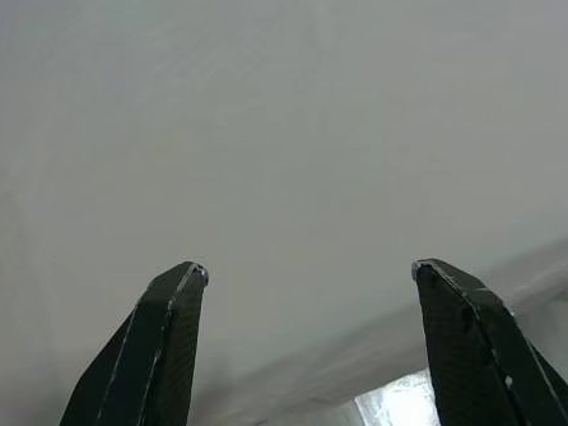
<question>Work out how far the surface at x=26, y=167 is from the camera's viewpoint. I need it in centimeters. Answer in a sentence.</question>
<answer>From the viewpoint of this photo, the surface at x=26, y=167 is 35.4 centimeters away.</answer>
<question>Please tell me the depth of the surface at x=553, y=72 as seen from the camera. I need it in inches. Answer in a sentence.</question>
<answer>The distance from the camera to the surface at x=553, y=72 is 13.8 inches.</answer>
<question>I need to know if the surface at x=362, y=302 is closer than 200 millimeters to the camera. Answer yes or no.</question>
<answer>No.</answer>
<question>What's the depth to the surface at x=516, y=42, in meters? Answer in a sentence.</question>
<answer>The distance between the lens and the surface at x=516, y=42 is 0.362 meters.</answer>
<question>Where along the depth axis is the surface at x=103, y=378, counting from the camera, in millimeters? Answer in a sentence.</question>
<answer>Seen from the camera, the surface at x=103, y=378 lies at a depth of 73 millimeters.</answer>
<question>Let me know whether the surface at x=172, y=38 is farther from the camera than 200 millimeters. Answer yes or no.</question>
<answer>Yes.</answer>
